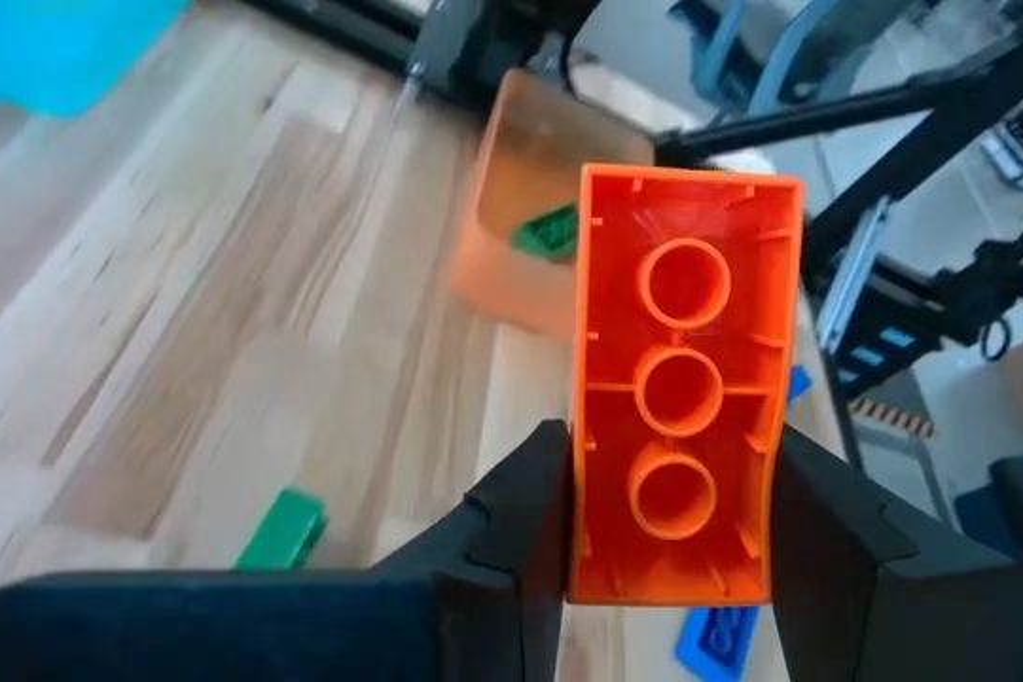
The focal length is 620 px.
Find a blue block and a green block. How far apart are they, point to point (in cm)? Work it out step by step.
Blue block: pixel (718, 631), depth ≈ 34.1 cm
Green block: pixel (288, 529), depth ≈ 25.1 cm
Difference in the image plane ≈ 21.1 cm
Depth difference = 34.1 − 25.1 = 9.0 cm
Total distance = √(difference in the image plane² + depth difference²) = √(21.1² + 9.0²) = 22.9 cm
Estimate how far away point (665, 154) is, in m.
0.551
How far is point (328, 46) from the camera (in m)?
0.472
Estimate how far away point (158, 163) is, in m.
0.347
